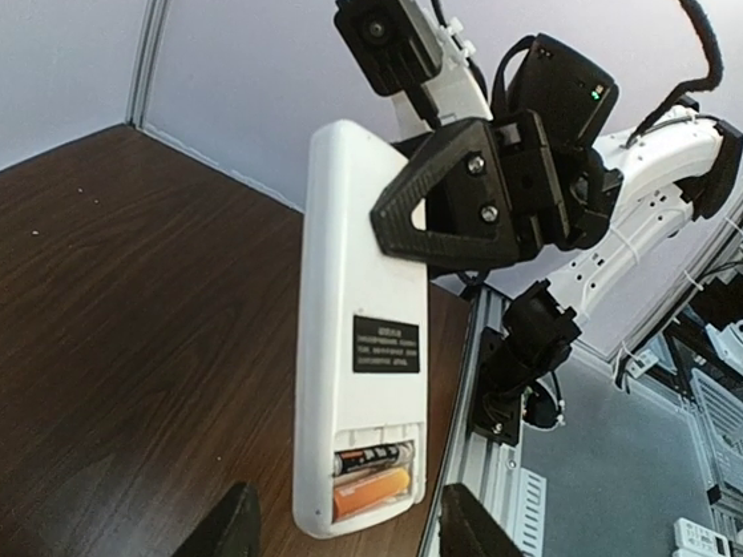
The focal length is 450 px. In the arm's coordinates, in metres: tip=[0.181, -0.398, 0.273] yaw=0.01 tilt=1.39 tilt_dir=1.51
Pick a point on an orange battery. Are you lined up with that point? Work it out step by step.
Orange battery: at (352, 497)
Where the gripper would land if it went straight down: (318, 537)
Offset right in the picture ≈ 0.009 m
Offset up in the picture ≈ 0.013 m
Picture right, in the arm's axes = (cos(yaw), sin(yaw)) = (cos(0.01), sin(0.01)) = (1.000, 0.010)
Picture up, in the arm's axes = (-sin(yaw), cos(yaw)) = (-0.010, 1.000)
Move = offset right * picture right + offset up * picture up = 0.009 * (1.000, 0.010) + 0.013 * (-0.010, 1.000) = (0.009, 0.013) m
Goal = tip + move = (0.181, -0.398) + (0.009, 0.013) = (0.190, -0.385) m
Distance to move = sqrt(0.009^2 + 0.013^2) = 0.016 m
Lined up (within 0.02 m)? 0.016 < 0.02, so yes
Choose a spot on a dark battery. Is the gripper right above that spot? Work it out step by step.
Dark battery: at (350, 461)
Where the gripper would land if it went straight down: (318, 537)
Offset right in the picture ≈ 0.005 m
Offset up in the picture ≈ 0.021 m
Picture right, in the arm's axes = (cos(yaw), sin(yaw)) = (cos(0.01), sin(0.01)) = (1.000, 0.010)
Picture up, in the arm's axes = (-sin(yaw), cos(yaw)) = (-0.010, 1.000)
Move = offset right * picture right + offset up * picture up = 0.005 * (1.000, 0.010) + 0.021 * (-0.010, 1.000) = (0.005, 0.021) m
Goal = tip + move = (0.181, -0.398) + (0.005, 0.021) = (0.186, -0.377) m
Distance to move = sqrt(0.005^2 + 0.021^2) = 0.022 m
Lined up (within 0.02 m)? 0.022 >= 0.02, so no
